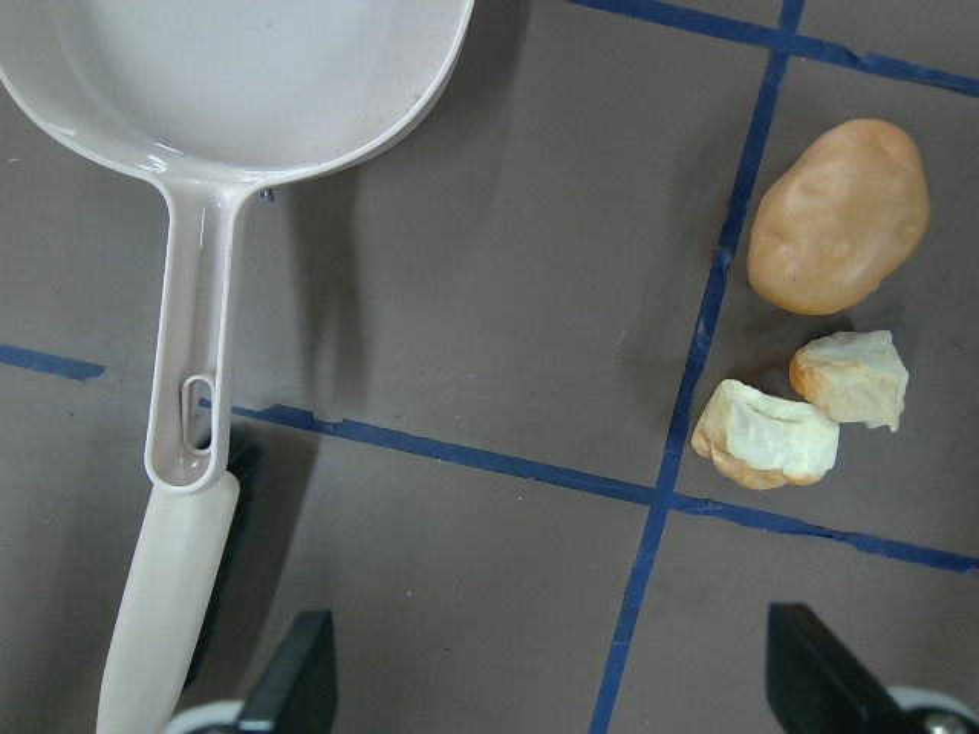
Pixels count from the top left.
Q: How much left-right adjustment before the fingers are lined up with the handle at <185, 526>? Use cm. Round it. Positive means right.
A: -16
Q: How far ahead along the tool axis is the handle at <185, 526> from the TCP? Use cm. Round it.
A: 17
